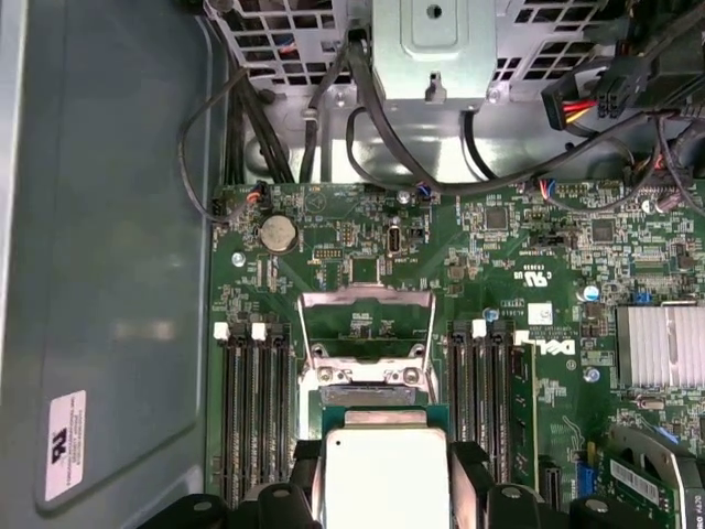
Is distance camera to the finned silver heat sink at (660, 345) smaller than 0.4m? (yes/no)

Yes.

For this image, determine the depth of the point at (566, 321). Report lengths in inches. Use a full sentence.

The point at (566, 321) sits 9.3in from the camera.

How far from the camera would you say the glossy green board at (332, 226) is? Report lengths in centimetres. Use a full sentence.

The glossy green board at (332, 226) appears at a camera distance of 24.9cm.

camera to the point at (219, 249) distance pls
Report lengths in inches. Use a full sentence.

The point at (219, 249) appears at a camera distance of 9.9in.

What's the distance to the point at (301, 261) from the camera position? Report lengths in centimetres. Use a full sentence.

The camera is separated from the point at (301, 261) by 24.8cm.

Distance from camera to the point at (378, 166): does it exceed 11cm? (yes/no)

Yes.

